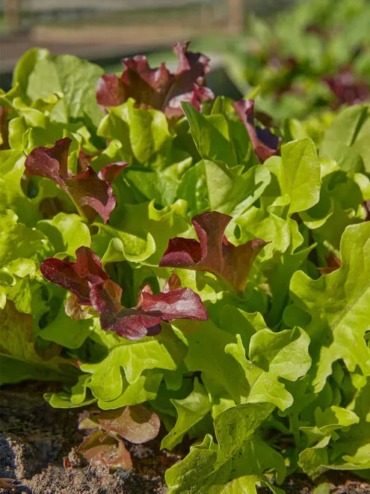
Prompt: What's the range from the camera to the red oakleaf lettuce located at (111, 296), in centimeters? Roughly is fine.
Response: 50 cm

